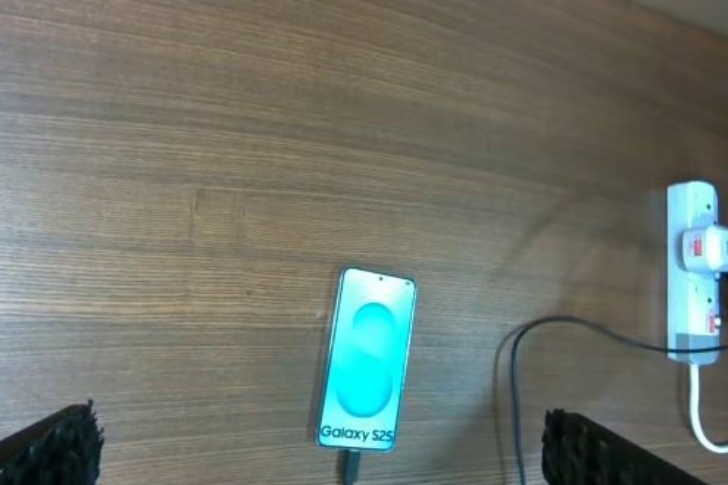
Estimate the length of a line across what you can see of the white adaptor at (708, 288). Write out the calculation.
Real span ~ 18.6 cm
Edges: (708, 184), (708, 347)
Span in pixels = 347 - 184 = 163 px
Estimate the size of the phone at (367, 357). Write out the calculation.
Real span ~ 14.5 cm
Edges: (354, 449), (380, 273)
Span in pixels = sqrt((380 - 354)**2 + (449 - 273)**2) = 178 px
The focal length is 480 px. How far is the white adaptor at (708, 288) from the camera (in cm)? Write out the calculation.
Depth = focal length * real span / span in pixels = 480 * 18.6 / 163 = 54.8 cm
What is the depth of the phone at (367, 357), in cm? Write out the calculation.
Depth = focal length * real span / span in pixels = 480 * 14.5 / 178 = 39.1 cm
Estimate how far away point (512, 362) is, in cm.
45.8
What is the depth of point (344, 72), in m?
0.41
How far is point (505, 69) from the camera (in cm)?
48.1
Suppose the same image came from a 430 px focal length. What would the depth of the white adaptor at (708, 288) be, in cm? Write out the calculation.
Depth = focal length * real span / span in pixels = 430 * 18.6 / 163 = 49.1 cm
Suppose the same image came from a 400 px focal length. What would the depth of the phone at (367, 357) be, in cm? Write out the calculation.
Depth = focal length * real span / span in pixels = 400 * 14.5 / 178 = 32.6 cm
